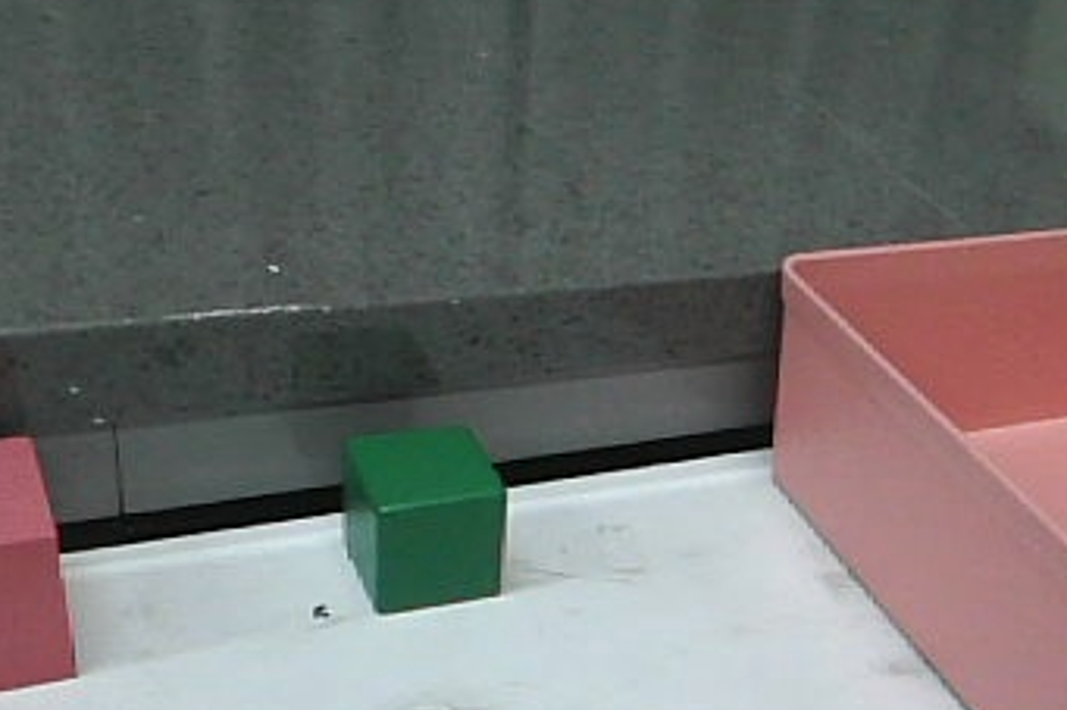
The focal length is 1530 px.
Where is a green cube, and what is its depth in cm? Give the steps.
Pixel: (420, 489)
Edges: (414, 429), (438, 606)
Apparent size = √((438 − 414)² + (606 − 429)²) = 179 px
Real size ≈ 6.7 cm
Depth = focal length × real size ÷ apparent size = 1530 × 6.7 ÷ 179 = 57.3 cm
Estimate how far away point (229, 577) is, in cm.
57.7
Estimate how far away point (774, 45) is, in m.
0.869
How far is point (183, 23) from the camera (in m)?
0.755
